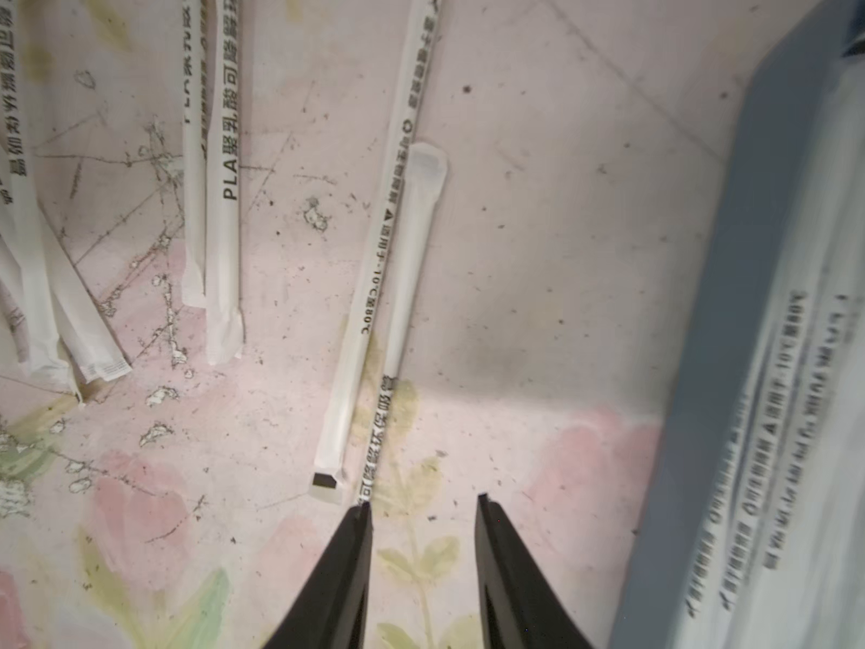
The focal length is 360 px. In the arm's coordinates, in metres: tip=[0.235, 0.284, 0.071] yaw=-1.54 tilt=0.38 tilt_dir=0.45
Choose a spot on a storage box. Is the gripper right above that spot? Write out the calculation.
Storage box: pixel (704, 347)
Spot straight below the gripper: (443, 432)
Offset right in the picture ≈ 0.091 m
Offset up in the picture ≈ 0.038 m
Picture right, in the arm's axes = (cos(yaw), sin(yaw)) = (cos(-1.54), sin(-1.54)) = (0.031, -1.000)
Picture up, in the arm's axes = (-sin(yaw), cos(yaw)) = (1.000, 0.031)
Move = offset right × picture right + offset up × picture up = 0.091 × (0.031, -1.000) + 0.038 × (1.000, 0.031) = (0.041, -0.090) m
Target = tip + move = (0.235, 0.284) + (0.041, -0.090) = (0.276, 0.194) m
Length of the move = √(0.041² + (-0.090)²) = 0.099 m
Lined up (within 0.02 m)? 0.099 ≥ 0.02, so no
